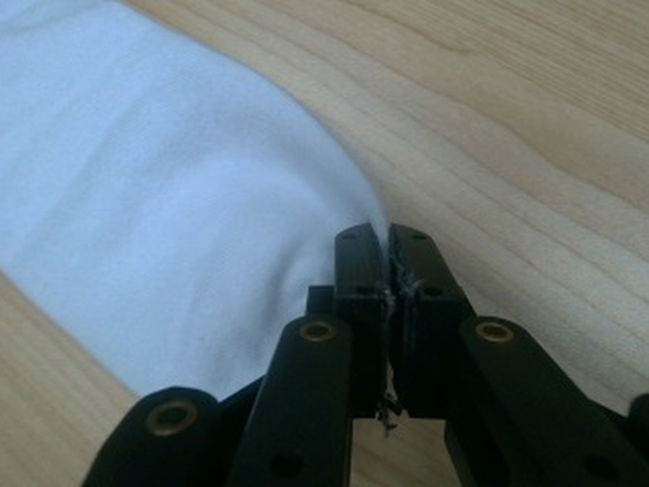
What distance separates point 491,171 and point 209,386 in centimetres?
9.3

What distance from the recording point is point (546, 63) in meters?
0.129

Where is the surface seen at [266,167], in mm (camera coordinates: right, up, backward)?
(-14, 19, -111)

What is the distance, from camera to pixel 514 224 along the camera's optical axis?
11.9 centimetres

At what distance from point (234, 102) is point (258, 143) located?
16 millimetres

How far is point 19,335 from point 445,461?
0.121 meters

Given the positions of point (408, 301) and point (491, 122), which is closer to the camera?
point (408, 301)

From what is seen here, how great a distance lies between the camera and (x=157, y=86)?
0.411ft

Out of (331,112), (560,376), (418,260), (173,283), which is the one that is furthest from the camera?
(331,112)

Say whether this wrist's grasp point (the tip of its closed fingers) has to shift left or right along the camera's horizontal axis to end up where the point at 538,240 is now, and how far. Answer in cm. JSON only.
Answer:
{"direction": "right", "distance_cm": 4.6}

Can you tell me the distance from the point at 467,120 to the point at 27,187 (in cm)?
12.8

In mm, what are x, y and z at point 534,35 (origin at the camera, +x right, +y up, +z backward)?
(64, 63, -132)

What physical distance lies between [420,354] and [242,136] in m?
0.071

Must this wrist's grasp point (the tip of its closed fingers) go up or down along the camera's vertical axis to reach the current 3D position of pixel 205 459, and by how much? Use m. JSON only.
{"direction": "down", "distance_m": 0.018}

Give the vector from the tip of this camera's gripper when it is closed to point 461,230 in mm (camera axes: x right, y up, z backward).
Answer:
(26, 12, -8)

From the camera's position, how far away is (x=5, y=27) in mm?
150

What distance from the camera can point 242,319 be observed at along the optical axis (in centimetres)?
10.0

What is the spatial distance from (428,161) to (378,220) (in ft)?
0.104

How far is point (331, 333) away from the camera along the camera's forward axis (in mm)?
73

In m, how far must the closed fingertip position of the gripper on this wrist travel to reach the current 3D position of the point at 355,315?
0.035

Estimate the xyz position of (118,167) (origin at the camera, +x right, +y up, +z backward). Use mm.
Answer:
(-55, 21, -120)

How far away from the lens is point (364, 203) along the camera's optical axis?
10.7 centimetres

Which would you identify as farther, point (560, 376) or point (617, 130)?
point (617, 130)

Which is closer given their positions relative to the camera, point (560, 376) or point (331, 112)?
point (560, 376)

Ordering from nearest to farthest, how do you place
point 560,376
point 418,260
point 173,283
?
1. point 560,376
2. point 418,260
3. point 173,283

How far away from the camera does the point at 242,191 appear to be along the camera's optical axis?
110mm

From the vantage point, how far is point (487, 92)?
0.423 feet
